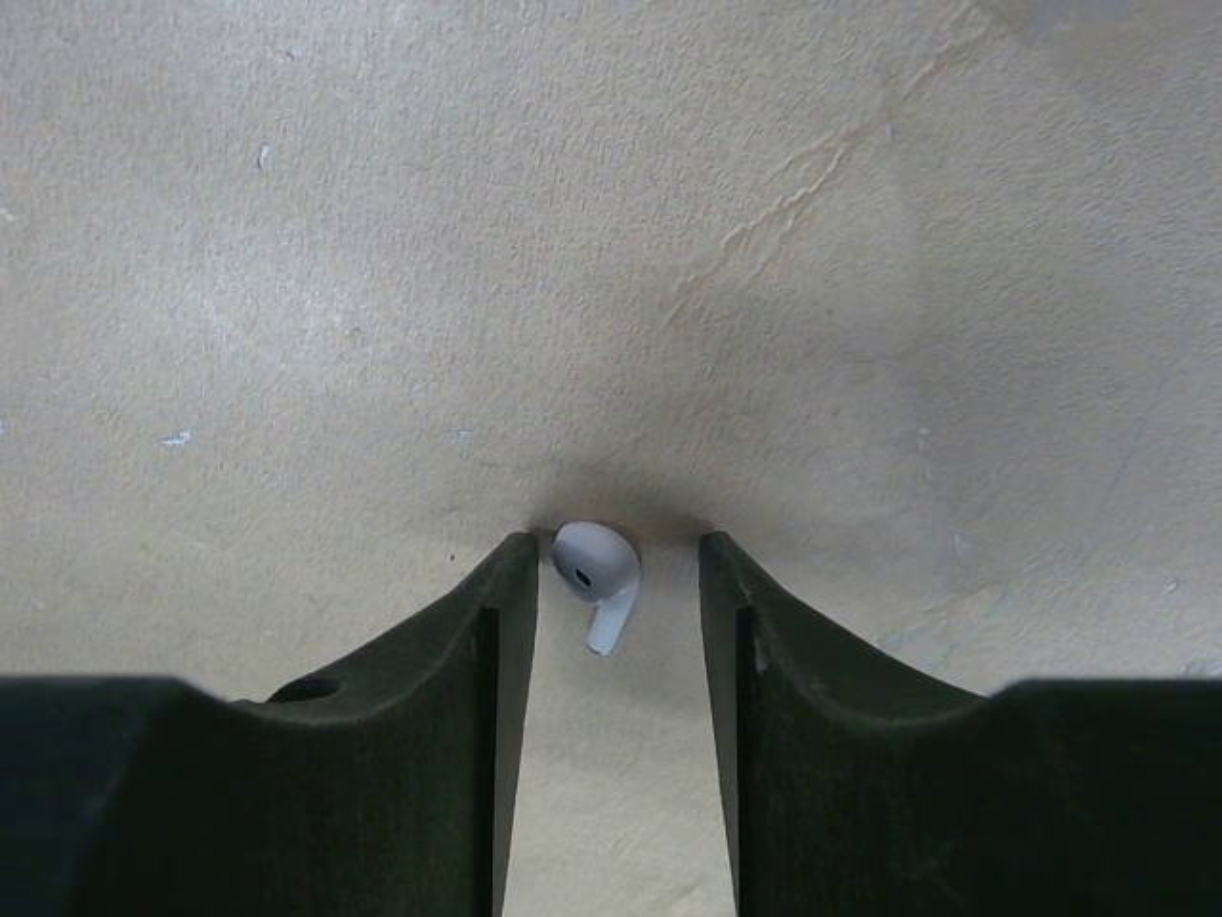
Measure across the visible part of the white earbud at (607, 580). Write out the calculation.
Real size: about 1.4 cm
Endpoints: (575, 594), (640, 566)
Size in the image = sqrt((640 - 575)^2 + (594 - 566)^2) = 71 px
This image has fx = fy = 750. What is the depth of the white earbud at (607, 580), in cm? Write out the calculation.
Depth = focal length * real size / size in the image = 750 * 1.4 / 71 = 14.8 cm
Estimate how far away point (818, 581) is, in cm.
15.5
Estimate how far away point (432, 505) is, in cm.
14.9
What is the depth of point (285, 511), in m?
0.151
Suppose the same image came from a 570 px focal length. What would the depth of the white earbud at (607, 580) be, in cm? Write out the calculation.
Depth = focal length * real size / size in the image = 570 * 1.4 / 71 = 11.2 cm
